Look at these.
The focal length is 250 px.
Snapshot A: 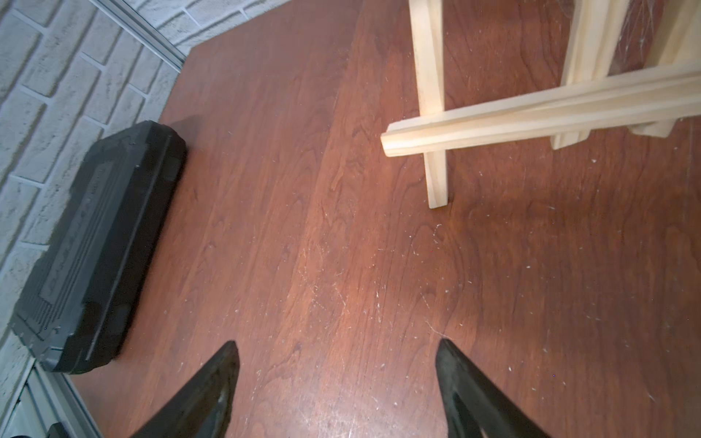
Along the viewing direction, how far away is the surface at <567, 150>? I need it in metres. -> 0.178
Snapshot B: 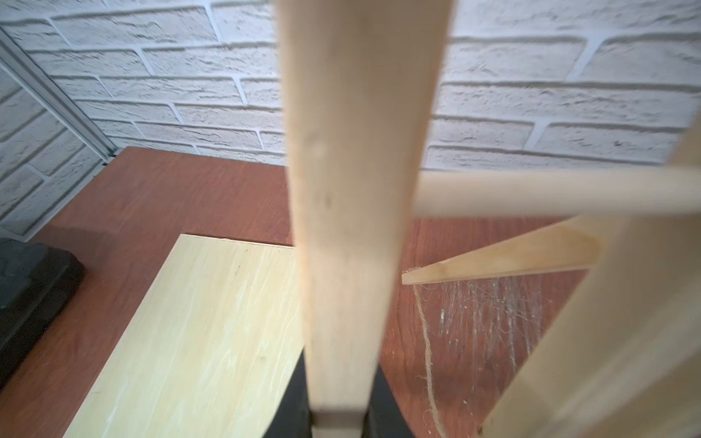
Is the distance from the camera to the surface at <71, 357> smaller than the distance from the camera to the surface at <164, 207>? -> yes
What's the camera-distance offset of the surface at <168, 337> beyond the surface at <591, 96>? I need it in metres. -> 0.060
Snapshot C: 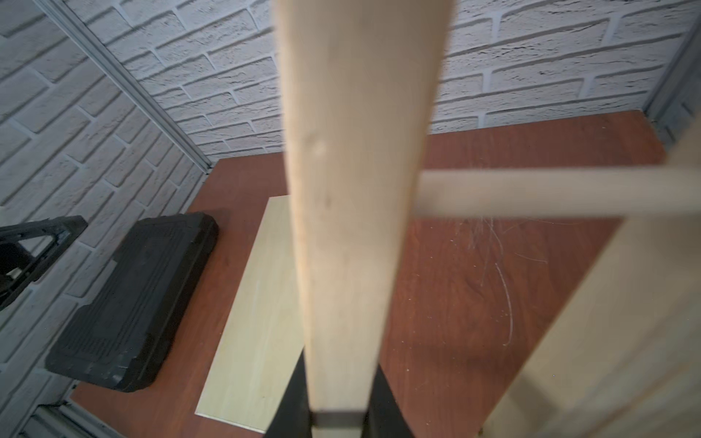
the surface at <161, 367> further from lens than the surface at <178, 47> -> no
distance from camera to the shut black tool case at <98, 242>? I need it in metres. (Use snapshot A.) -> 0.360
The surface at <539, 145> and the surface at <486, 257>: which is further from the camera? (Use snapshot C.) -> surface at <539, 145>
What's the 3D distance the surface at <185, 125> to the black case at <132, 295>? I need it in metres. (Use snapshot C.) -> 0.510
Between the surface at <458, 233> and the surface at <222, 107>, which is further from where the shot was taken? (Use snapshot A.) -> surface at <222, 107>
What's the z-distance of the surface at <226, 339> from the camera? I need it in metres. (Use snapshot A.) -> 0.280
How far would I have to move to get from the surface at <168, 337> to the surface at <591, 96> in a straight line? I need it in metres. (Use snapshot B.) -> 0.583
